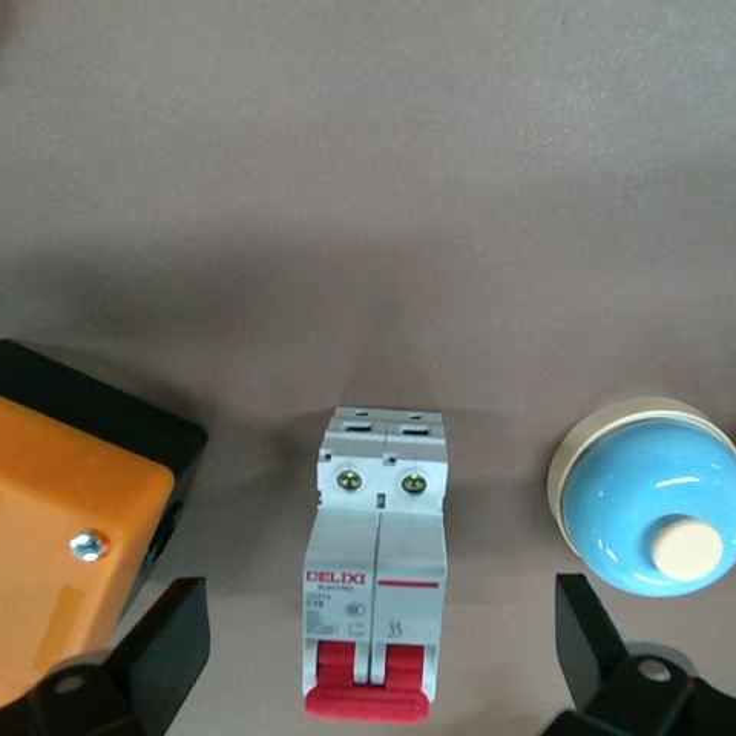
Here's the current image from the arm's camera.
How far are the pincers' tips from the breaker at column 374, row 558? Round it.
Around 2cm to the breaker at column 374, row 558.
